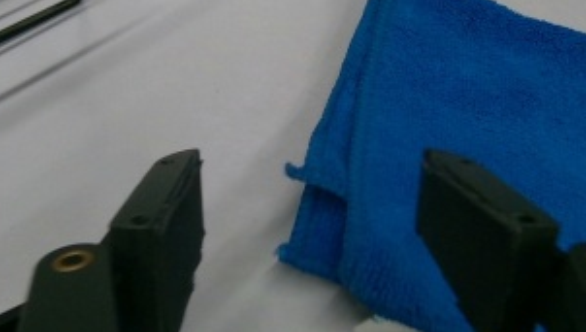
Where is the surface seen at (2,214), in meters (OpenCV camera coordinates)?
(-0.100, 0.017, 0.139)

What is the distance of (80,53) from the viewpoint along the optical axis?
0.573 ft

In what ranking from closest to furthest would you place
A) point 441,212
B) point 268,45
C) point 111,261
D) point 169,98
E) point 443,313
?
point 111,261, point 441,212, point 443,313, point 169,98, point 268,45

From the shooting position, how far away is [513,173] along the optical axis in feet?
0.555

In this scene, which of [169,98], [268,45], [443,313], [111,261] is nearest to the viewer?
[111,261]

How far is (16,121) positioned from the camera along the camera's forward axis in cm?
15.5

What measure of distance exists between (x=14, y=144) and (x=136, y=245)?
11.6 cm

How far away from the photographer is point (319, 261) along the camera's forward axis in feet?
0.462

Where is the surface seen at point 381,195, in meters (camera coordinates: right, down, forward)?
(0.030, 0.010, 0.148)

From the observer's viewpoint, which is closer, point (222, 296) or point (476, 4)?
point (222, 296)

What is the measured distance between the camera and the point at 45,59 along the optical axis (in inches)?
6.70

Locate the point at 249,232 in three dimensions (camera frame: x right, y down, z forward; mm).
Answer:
(-16, 24, 152)

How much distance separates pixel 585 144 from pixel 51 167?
213mm

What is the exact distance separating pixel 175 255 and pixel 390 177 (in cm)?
9.6

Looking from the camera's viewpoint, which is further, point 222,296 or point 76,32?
point 76,32

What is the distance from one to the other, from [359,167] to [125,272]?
97mm

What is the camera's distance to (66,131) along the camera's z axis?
6.18 inches

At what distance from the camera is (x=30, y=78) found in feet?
0.541

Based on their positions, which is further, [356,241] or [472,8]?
[472,8]

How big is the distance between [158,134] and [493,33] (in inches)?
6.34

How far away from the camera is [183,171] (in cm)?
8.9

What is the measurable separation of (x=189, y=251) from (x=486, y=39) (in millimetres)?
178

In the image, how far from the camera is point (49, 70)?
16.8cm
